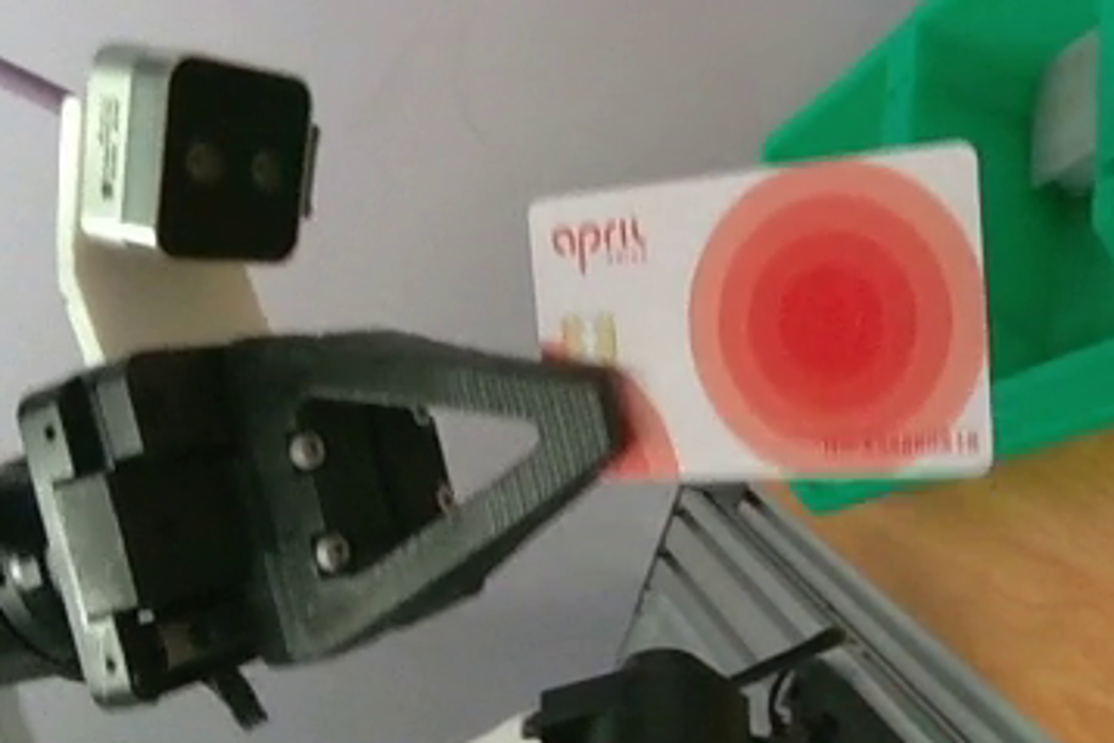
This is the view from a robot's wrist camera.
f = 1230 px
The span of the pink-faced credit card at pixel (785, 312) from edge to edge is 5 cm.
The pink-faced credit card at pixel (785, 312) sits 21 cm from the camera.
